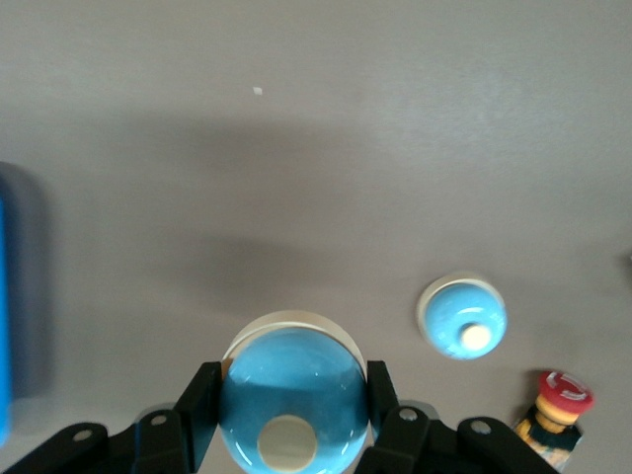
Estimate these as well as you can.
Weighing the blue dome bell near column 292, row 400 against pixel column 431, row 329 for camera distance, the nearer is the blue dome bell near column 292, row 400.
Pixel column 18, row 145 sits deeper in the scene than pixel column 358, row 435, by 6.1 inches.
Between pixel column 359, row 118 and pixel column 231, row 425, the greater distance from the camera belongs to pixel column 359, row 118.
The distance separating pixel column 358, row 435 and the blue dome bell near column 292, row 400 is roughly 1.1 inches.
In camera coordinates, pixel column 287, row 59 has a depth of 10.3 inches.
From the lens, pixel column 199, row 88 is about 10.7 inches away.
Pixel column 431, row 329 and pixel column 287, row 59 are 8.6 inches apart.
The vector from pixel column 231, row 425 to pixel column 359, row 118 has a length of 8.3 inches.
